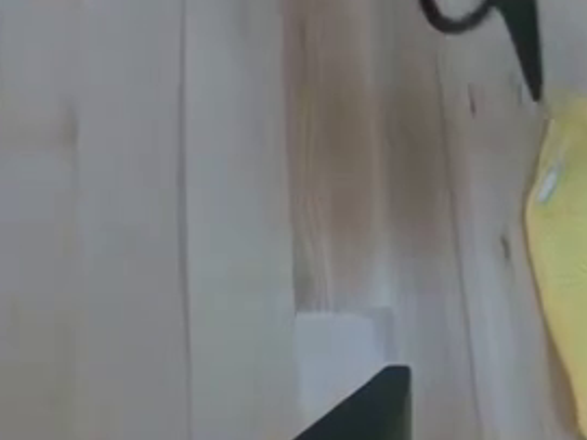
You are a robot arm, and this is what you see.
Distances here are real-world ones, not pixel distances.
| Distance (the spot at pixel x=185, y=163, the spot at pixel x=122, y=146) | 0.03 metres |
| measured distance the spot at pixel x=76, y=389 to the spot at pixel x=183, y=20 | 0.17 metres |
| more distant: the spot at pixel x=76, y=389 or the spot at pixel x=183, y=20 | The spot at pixel x=183, y=20 |
